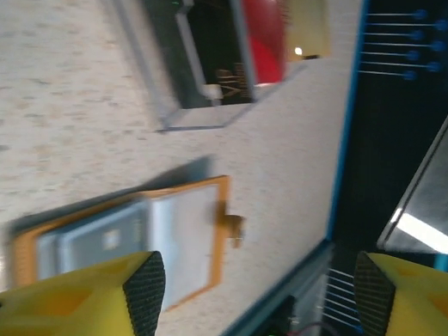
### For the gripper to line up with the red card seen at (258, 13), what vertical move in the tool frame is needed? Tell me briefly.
5.2 centimetres up in the wrist view.

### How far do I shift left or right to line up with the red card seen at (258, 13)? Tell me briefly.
Roughly 0.2 centimetres to the left.

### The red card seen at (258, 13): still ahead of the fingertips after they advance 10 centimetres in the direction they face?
Yep

